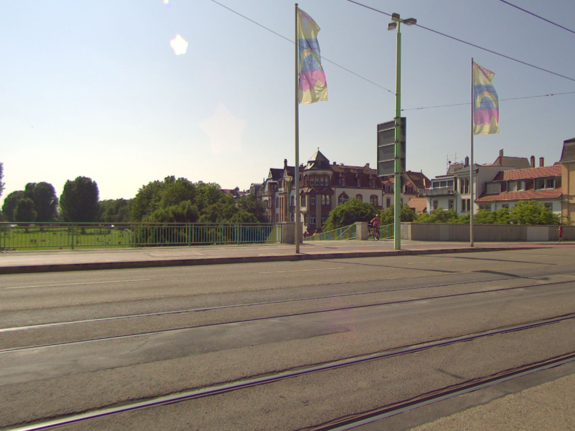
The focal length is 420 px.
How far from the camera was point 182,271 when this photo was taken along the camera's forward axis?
11.5 meters

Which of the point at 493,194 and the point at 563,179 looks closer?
the point at 563,179

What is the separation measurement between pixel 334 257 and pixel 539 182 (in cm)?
4943

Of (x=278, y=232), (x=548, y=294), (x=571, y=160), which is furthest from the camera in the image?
(x=571, y=160)

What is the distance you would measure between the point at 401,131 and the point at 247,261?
10144 mm

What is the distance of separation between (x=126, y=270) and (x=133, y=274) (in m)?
0.70

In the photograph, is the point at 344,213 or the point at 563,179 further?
the point at 344,213

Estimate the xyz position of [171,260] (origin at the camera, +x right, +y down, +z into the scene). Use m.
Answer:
(-3.88, 1.45, 14.09)

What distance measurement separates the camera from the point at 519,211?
38.5 metres

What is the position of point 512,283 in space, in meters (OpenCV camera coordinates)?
(5.00, 1.45, 9.15)

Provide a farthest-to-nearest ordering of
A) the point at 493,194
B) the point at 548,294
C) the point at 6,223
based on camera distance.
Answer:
the point at 493,194 > the point at 6,223 > the point at 548,294

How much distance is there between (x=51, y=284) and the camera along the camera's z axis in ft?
29.1

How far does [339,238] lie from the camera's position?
24.6 metres

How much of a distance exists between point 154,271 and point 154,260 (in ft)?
8.77

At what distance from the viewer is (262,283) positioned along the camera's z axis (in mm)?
9257

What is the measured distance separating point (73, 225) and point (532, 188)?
5200 centimetres

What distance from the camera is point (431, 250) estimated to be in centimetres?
1958

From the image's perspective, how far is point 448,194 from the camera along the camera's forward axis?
6377cm

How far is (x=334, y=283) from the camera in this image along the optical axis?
345 inches

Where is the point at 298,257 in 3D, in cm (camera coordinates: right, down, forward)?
(41, 154, 1587)

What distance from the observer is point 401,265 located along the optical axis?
13.1 metres

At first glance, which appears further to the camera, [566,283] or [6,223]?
[6,223]

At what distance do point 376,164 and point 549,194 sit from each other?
37714 mm
